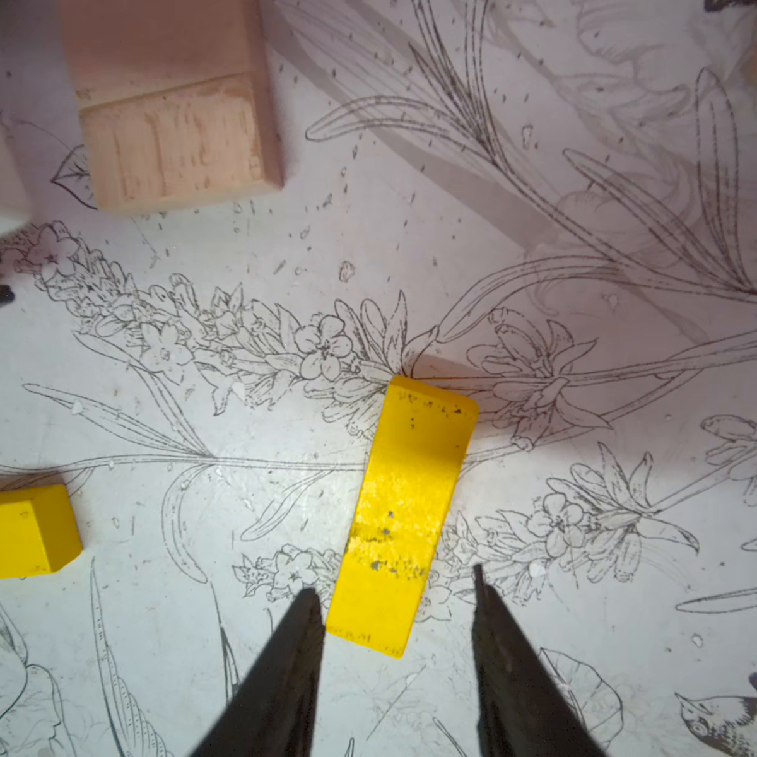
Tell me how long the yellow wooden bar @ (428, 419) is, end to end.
I make the yellow wooden bar @ (428, 419) about 91 millimeters.

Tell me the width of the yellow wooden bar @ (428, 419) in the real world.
29 millimeters, roughly.

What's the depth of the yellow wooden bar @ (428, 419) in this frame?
I'd estimate 136 millimeters.

